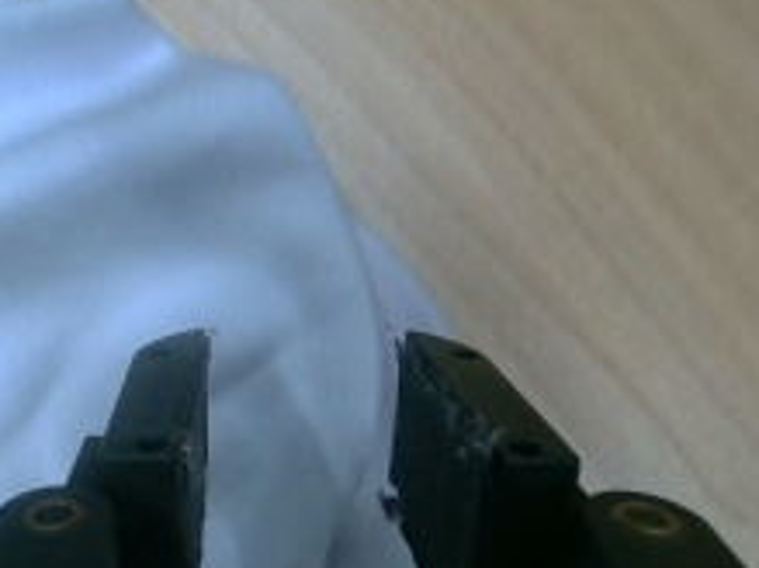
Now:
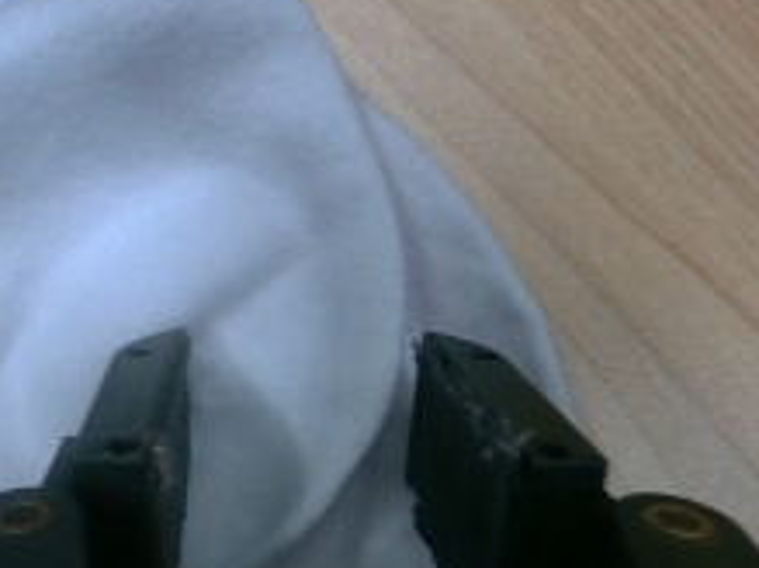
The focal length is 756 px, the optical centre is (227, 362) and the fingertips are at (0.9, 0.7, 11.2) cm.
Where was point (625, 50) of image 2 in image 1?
[557, 180]
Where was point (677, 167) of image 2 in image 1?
[592, 278]
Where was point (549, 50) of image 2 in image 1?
[499, 175]
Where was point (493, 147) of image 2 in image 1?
[451, 251]
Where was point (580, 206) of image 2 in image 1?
[517, 303]
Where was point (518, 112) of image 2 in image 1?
[472, 223]
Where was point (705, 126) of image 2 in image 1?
[615, 246]
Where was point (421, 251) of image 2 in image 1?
[390, 333]
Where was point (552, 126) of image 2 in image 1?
[498, 237]
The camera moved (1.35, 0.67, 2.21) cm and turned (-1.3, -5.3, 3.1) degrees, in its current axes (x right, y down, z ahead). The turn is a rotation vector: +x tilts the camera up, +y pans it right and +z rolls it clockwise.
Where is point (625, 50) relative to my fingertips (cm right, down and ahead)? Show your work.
In image 1: (557, 180)
Lens distortion: small
Corrected for the turn = (557, 180) rotated by (1.3, 5.3, -3.1) degrees = (635, 132)
Parallax in y = 132 - 50 = 82 px
Pixels from centre = 132 - 362 = -230 px
Depth = (focal length × move down - pixels from centre × move ahead) / parallax = (756 × 0.67 - (-230) × 2.21) / 82 = (506.52 - (-508.3)) / 82 = 1014.82 / 82 = 12.4 cm
Right of the camera = (x - centre x) × depth / focal length = (625 - 227) × 12.4 / 756 = 6.5 cm
Down from the camera = (y - centre y) × depth / focal length = (50 - 362) × 12.4 / 756 = -5.1 cm
From the fingertips = (right, down, depth) - fingertips = (6.5, -5.1, 12.4) - (0.9, 0.7, 11.2) = (5.6, -5.8, 1.2) cm
Between the fingers? no
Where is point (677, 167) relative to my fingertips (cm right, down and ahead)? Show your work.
In image 1: (592, 278)
Lens distortion: small
Corrected for the turn = (592, 278) rotated by (1.3, 5.3, -3.1) degrees = (678, 233)
Parallax in y = 233 - 167 = 66 px
Pixels from centre = 233 - 362 = -129 px
Depth = (focal length × move down - pixels from centre × move ahead) / parallax = (756 × 0.67 - (-129) × 2.21) / 66 = (506.52 - (-285.09)) / 66 = 791.61 / 66 = 12.0 cm
Right of the camera = (x - centre x) × depth / focal length = (677 - 227) × 12.0 / 756 = 7.1 cm
Down from the camera = (y - centre y) × depth / focal length = (167 - 362) × 12.0 / 756 = -3.1 cm
From the fingertips = (right, down, depth) - fingertips = (7.1, -3.1, 12.0) - (0.9, 0.7, 11.2) = (6.2, -3.8, 0.8) cm
Between the fingers? no
